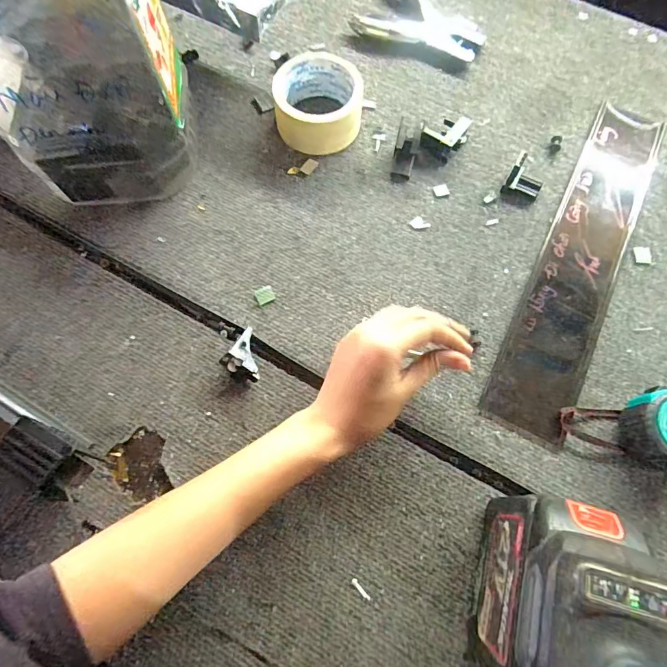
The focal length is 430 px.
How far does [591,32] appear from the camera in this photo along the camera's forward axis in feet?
1.85

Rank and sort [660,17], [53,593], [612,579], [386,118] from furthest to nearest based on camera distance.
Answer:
[660,17] → [386,118] → [53,593] → [612,579]

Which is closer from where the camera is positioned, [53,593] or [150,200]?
[53,593]

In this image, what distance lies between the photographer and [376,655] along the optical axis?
1.040 ft

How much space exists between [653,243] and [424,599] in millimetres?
413

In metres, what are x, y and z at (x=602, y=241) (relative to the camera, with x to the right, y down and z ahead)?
(0.276, -0.095, 0.441)

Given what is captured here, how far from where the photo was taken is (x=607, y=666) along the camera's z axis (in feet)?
0.66

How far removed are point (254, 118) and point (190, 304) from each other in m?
0.24

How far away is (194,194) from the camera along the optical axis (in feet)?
1.49

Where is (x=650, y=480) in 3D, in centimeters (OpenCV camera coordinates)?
(26.5, 12.3, 35.8)

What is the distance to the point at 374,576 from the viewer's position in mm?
333

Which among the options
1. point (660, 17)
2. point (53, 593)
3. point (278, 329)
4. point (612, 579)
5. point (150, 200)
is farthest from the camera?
point (660, 17)

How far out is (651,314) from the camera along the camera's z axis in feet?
1.36

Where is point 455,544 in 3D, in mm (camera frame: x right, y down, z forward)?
(97, 168, 342)

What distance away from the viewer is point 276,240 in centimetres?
43.6

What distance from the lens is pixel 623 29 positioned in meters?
0.57

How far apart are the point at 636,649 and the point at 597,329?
27.1cm

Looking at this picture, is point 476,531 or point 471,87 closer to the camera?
point 476,531

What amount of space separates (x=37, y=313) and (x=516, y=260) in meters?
0.47

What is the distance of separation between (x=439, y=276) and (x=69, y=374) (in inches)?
14.11

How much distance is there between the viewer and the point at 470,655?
315 millimetres

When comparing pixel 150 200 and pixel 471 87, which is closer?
pixel 150 200

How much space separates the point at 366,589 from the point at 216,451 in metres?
0.16
